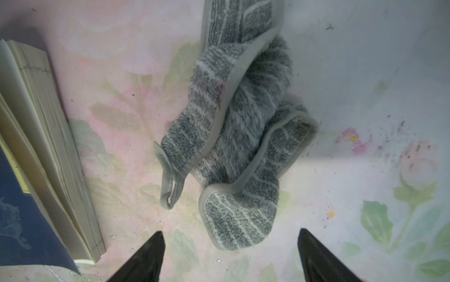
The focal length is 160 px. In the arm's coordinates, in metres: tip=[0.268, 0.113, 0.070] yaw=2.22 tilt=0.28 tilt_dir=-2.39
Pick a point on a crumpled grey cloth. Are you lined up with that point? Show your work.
Crumpled grey cloth: pixel (243, 146)
Where the gripper would land: (227, 206)
Offset right in the picture: about 0.010 m
Offset up in the picture: about 0.046 m
Picture right, in the arm's axes = (cos(yaw), sin(yaw)) = (cos(2.22), sin(2.22)) = (-0.605, 0.797)
Picture up, in the arm's axes = (-sin(yaw), cos(yaw)) = (-0.797, -0.605)
Move = offset right * picture right + offset up * picture up = 0.010 * (-0.605, 0.797) + 0.046 * (-0.797, -0.605) = (-0.043, -0.020) m
New position = tip + move = (0.268, 0.113) + (-0.043, -0.020) = (0.225, 0.093) m
Distance to move = sqrt((-0.043)^2 + (-0.020)^2) = 0.047 m
Lined up (within 0.02 m)? 0.047 >= 0.02, so no
